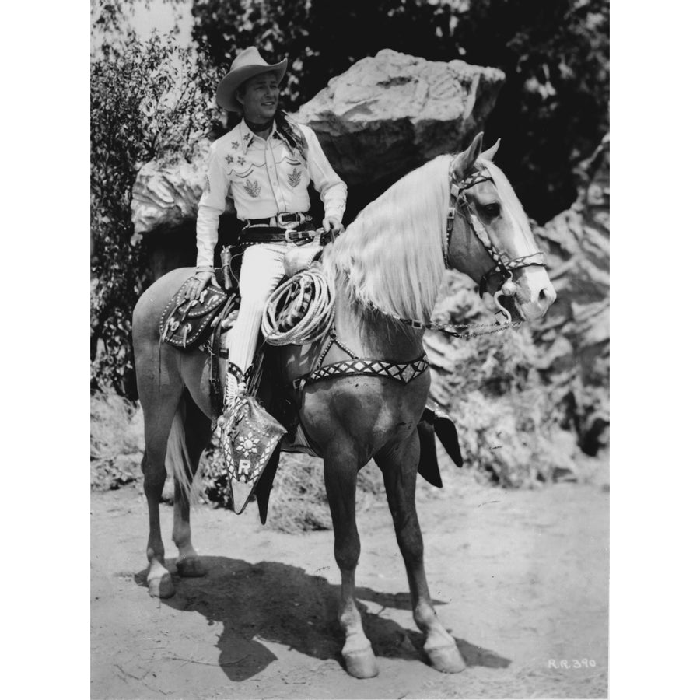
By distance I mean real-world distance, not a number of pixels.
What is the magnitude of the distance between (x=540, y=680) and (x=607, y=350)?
65.5 inches

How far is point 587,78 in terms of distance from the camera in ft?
14.4

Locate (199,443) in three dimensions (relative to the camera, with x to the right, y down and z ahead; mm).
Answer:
(-835, 520, 4578)

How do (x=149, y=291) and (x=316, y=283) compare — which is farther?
(x=149, y=291)

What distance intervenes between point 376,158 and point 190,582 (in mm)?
2580

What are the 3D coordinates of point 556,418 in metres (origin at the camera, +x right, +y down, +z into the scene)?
(1.14, 0.38, 4.55)

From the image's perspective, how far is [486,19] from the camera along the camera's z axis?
14.8 feet

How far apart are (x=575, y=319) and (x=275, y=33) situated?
2.24 metres

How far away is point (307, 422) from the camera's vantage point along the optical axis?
3559mm

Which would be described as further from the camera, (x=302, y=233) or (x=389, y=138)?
(x=389, y=138)

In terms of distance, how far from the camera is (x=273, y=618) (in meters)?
4.09

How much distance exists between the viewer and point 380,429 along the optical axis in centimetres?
346

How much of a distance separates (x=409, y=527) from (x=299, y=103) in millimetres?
2431

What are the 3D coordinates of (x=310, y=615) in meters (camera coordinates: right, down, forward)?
(-0.19, 1.31, 4.06)

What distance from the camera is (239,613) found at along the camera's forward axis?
4.15m

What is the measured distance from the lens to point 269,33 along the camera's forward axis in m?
4.48

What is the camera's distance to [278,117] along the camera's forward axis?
412 cm

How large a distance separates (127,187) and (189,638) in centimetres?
246

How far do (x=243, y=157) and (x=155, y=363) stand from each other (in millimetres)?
1205

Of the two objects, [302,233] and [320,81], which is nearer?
[302,233]

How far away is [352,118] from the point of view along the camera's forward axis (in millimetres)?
4645
